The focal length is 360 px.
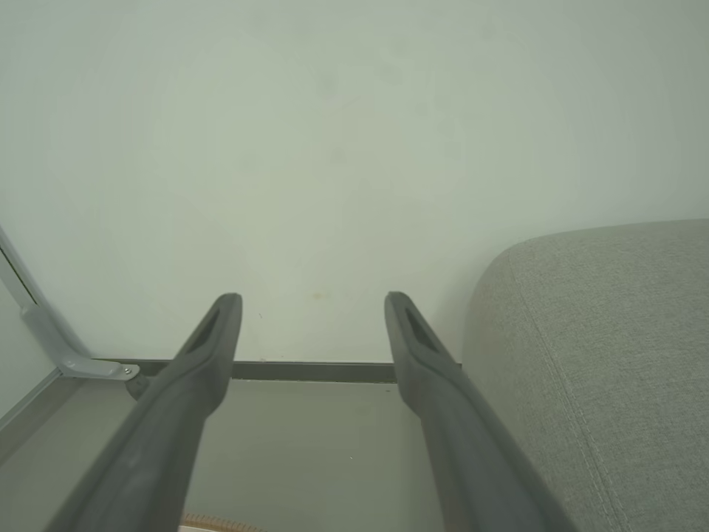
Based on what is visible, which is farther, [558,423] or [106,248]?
[106,248]

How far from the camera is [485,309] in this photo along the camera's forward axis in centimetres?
42.1

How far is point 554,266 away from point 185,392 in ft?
1.277

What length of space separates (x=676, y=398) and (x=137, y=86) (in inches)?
25.86

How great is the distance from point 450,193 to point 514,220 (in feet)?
0.311

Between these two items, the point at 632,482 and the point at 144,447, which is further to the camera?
the point at 632,482

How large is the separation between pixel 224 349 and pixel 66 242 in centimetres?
76.0

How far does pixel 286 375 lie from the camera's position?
2.384 ft

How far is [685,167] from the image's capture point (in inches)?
17.60

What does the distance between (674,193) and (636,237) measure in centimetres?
13.8

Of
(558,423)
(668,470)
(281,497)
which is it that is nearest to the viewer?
(668,470)

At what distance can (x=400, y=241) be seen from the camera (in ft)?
1.813

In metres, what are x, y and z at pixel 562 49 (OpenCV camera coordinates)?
(0.222, -0.231, 0.413)

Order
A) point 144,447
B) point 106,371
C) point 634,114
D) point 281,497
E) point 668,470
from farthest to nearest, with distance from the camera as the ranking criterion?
point 106,371
point 281,497
point 634,114
point 668,470
point 144,447

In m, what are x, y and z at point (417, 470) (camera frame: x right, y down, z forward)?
(0.098, 0.314, 0.541)

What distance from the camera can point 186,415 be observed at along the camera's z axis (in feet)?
0.228

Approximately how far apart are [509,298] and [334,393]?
426mm

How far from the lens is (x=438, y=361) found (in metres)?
0.085

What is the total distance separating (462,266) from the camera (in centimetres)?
55.6

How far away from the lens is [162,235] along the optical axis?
0.607 meters

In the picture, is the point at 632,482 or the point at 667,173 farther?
the point at 667,173

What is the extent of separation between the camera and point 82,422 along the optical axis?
0.694m

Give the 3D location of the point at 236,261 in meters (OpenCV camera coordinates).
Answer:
(-0.202, -0.008, 0.613)
